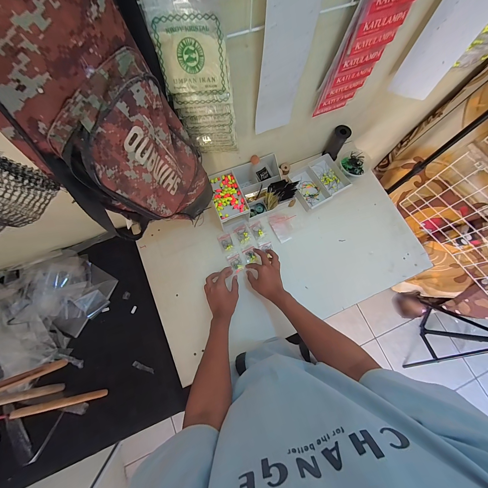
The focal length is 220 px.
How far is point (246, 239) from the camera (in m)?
0.699
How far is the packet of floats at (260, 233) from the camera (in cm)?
70.5
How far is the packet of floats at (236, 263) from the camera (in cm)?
66.8
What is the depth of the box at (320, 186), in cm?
74.9
